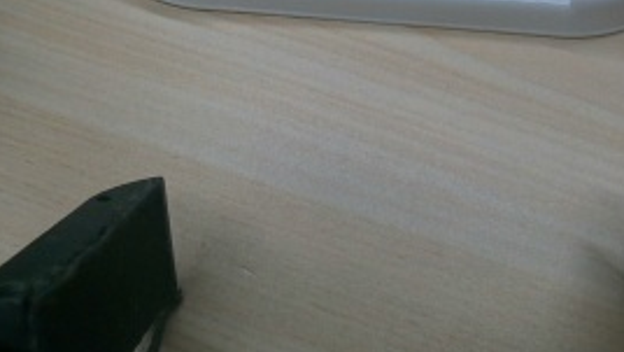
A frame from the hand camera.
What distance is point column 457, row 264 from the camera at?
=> 0.099 meters
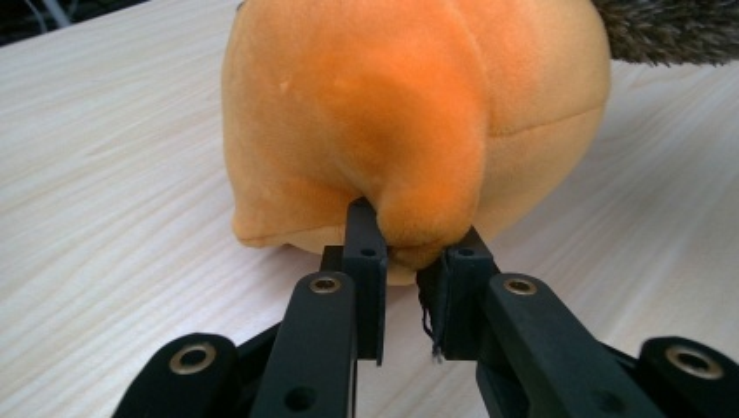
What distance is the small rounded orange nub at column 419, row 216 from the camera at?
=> 0.075 meters
